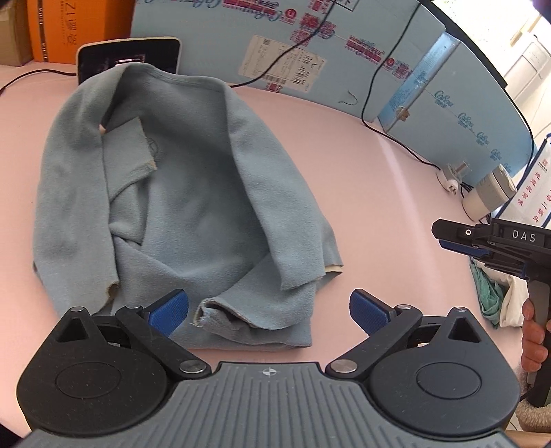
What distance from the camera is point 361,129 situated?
0.45 metres

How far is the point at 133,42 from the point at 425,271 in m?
0.52

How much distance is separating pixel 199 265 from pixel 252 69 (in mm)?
325

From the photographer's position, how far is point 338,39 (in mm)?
312

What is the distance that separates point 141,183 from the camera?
0.19 metres

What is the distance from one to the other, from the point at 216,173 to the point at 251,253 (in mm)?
84

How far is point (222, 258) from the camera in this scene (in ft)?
0.67

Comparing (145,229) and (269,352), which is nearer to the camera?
(145,229)

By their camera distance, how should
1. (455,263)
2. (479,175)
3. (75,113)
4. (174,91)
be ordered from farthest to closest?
(479,175), (455,263), (174,91), (75,113)

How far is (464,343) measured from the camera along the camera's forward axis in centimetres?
5.8

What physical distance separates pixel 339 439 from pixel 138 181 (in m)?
0.21

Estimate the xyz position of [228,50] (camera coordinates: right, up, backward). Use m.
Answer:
(-0.059, 0.266, -0.312)

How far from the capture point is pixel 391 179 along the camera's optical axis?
39.9 cm

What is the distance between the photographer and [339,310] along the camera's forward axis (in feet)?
0.78

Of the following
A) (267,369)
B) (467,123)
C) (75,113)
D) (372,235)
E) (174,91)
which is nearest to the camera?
(267,369)

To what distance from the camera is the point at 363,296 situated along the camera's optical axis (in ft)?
0.40

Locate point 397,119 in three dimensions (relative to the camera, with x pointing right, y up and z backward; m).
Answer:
(0.274, 0.234, -0.458)

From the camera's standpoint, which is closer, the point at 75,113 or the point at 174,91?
the point at 75,113

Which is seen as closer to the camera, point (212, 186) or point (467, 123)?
point (212, 186)

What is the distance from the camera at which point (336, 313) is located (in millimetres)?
234

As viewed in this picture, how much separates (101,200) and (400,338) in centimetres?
20.6

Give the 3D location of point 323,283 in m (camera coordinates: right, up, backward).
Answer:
(0.055, -0.053, -0.245)

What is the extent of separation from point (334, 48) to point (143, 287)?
41.6 cm
